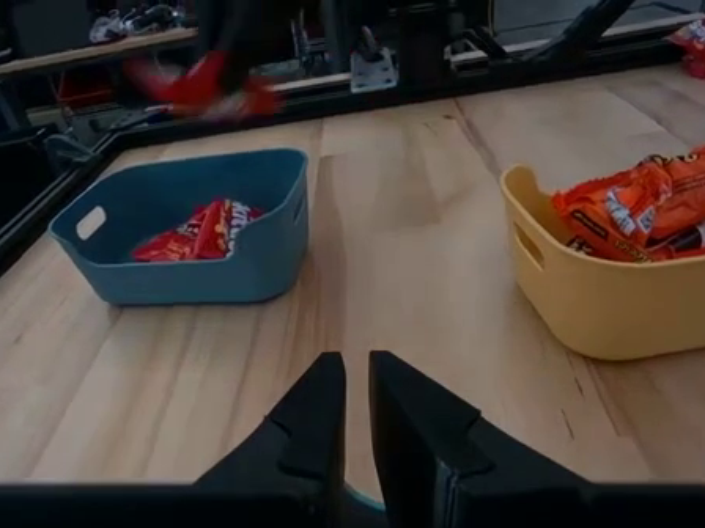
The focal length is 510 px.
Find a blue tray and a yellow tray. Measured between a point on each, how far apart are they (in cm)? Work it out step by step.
Blue tray: pixel (143, 201), depth: about 37.9 cm
Yellow tray: pixel (625, 311), depth: about 19.6 cm
Difference in the image plane: about 25.4 cm
Depth difference = 37.9 - 19.6 = 18.3 cm
Distance = sqrt(difference in the image plane^2 + depth difference^2) = sqrt(25.4^2 + 18.3^2) = 31.3 cm
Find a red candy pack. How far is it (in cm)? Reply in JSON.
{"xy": [202, 241], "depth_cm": 31.1}
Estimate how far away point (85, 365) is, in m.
0.290
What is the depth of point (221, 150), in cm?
54.7
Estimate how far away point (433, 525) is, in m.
0.066
